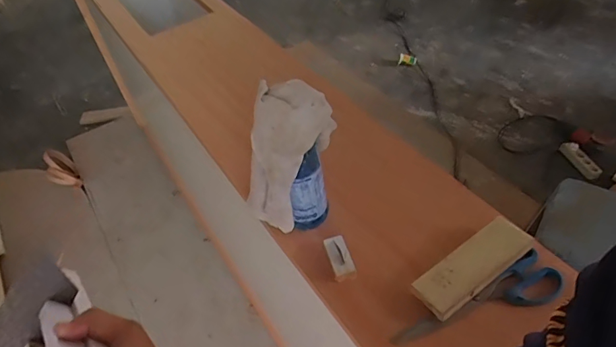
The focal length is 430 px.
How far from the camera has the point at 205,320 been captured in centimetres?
153.8

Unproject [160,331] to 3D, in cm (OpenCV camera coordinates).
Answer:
(-52.8, 56.6, 155.7)

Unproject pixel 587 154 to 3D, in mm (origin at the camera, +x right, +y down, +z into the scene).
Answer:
(1219, -82, 1894)

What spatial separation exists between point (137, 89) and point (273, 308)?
3.342 feet

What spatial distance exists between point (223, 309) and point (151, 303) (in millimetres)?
295

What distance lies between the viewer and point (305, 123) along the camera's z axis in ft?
1.45

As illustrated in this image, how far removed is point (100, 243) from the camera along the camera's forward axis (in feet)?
6.27

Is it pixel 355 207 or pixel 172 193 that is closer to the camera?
pixel 355 207

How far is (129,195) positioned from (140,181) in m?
0.08

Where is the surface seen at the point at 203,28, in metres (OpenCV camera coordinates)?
(-0.253, -0.352, 1.051)

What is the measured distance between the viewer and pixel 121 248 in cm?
190.6

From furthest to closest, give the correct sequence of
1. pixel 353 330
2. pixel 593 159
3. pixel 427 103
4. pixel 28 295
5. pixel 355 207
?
pixel 427 103 → pixel 593 159 → pixel 355 207 → pixel 353 330 → pixel 28 295

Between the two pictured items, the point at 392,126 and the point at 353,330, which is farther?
the point at 392,126

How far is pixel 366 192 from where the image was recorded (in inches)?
25.07

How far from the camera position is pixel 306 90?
44.7cm

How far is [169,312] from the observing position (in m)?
1.57

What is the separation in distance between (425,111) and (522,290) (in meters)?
1.78

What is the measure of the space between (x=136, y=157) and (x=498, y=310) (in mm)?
1844

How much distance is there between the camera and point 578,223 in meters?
1.14

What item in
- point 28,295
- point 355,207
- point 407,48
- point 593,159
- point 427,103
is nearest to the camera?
point 28,295

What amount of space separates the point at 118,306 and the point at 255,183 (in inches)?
56.05

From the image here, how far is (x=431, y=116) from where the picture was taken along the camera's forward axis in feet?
7.12

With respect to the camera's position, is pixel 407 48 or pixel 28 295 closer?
pixel 28 295
